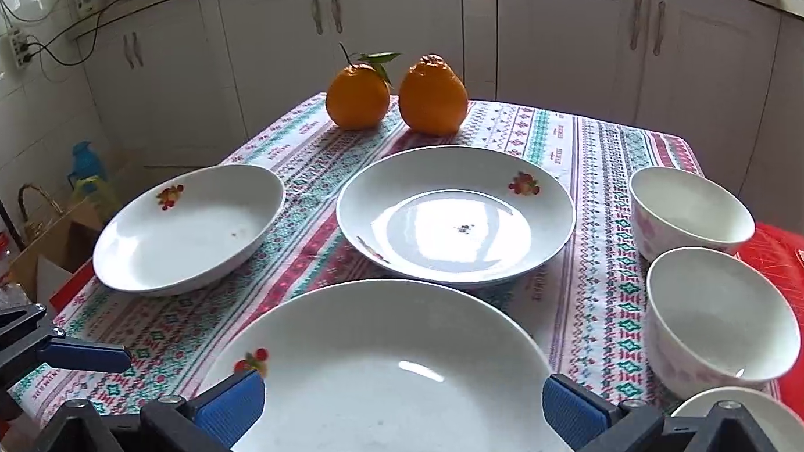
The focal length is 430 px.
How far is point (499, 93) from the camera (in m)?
1.053
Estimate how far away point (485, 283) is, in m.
0.259
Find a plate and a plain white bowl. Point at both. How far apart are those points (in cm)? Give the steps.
Plate: pixel (450, 215), depth ≈ 35.8 cm
Plain white bowl: pixel (679, 210), depth ≈ 31.4 cm
Difference across the image ≈ 19.7 cm
Depth difference = 35.8 - 31.4 = 4.4 cm
Distance = sqrt(difference across the image^2 + depth difference^2) = sqrt(19.7^2 + 4.4^2) = 20.2 cm
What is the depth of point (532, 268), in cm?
26.2
